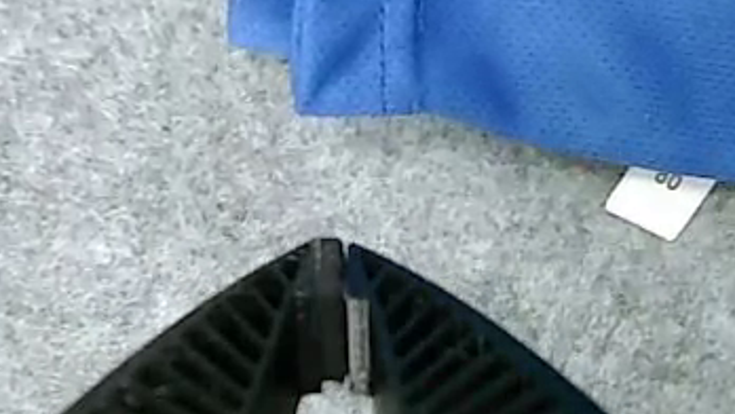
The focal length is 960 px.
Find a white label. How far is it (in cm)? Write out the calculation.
Position in the image: (660, 201)
Endpoints: (621, 176), (694, 213)
Apparent span = √((694 - 621)² + (213 - 176)²) = 82 px
Actual span ≈ 1.4 cm
Depth = focal length × actual span / apparent span = 960 × 1.4 / 82 = 16.4 cm
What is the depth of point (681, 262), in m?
0.162
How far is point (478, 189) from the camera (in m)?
0.161
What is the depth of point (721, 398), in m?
0.168
